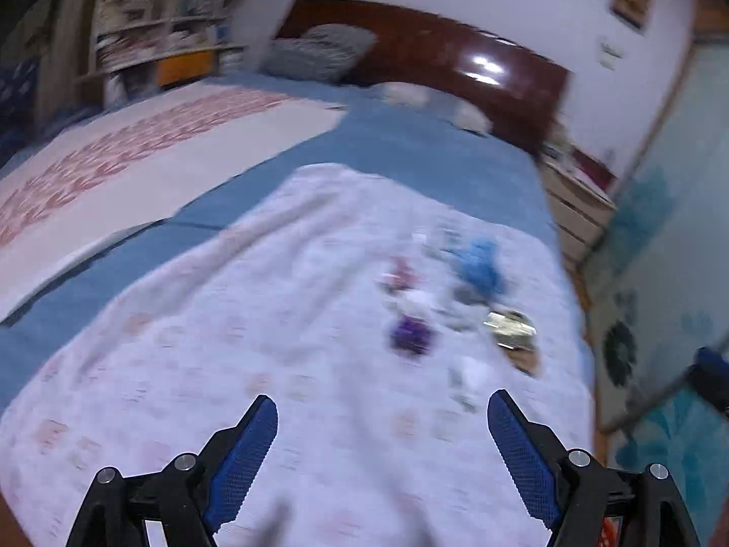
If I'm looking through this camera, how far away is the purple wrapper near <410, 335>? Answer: about 13 inches
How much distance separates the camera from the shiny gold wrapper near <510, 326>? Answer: about 14 inches
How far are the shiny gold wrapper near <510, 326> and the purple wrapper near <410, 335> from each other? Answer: about 5 inches
